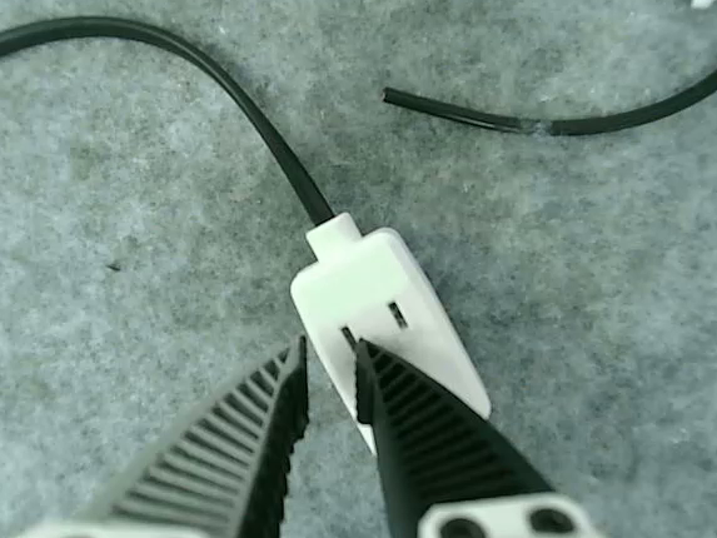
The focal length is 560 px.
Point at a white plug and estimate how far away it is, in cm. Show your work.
Location: (366, 290)
Endpoints: (323, 363), (440, 302)
Apparent size = sqrt((440 - 323)^2 + (363 - 302)^2) = 132 px
Real size: about 2.9 cm
Distance = focal length * real size / apparent size = 560 * 2.9 / 132 = 12.3 cm
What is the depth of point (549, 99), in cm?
13.5
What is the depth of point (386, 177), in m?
0.136
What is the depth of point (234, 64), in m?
0.131
